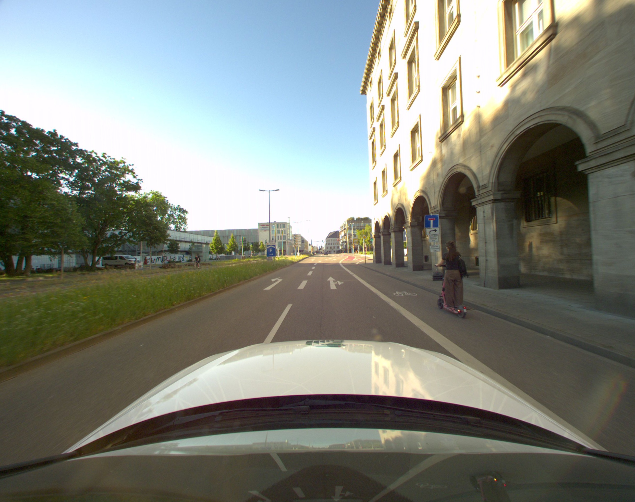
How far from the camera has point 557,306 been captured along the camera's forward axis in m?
5.31

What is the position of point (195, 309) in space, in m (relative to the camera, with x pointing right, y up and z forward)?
(-3.45, -1.61, 6.48)

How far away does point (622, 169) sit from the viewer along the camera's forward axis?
175 inches

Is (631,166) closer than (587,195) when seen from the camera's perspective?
Yes

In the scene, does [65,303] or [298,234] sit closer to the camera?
[65,303]

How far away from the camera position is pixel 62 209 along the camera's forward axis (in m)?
19.0

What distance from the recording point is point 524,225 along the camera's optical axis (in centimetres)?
1070

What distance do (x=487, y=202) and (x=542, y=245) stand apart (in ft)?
14.0

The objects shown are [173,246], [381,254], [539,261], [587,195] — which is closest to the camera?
[587,195]

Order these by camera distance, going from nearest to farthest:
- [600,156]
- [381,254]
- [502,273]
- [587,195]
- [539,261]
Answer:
[600,156]
[587,195]
[502,273]
[539,261]
[381,254]

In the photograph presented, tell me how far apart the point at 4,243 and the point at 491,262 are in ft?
118

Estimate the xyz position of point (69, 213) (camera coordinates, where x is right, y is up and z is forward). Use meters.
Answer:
(-21.18, 3.00, 19.91)

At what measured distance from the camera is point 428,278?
1126 centimetres

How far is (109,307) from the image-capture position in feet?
16.5

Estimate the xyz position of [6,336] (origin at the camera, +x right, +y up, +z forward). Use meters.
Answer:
(-4.18, -1.13, 3.14)

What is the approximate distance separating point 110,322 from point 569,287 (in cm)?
1178

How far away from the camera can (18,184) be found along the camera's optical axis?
21662mm

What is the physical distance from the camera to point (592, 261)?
5.01 m

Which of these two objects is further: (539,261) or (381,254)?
(381,254)

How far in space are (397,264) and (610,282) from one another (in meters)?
14.1

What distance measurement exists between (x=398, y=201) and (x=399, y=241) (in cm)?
318

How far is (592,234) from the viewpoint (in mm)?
4989

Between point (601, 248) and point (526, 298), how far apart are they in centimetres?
196
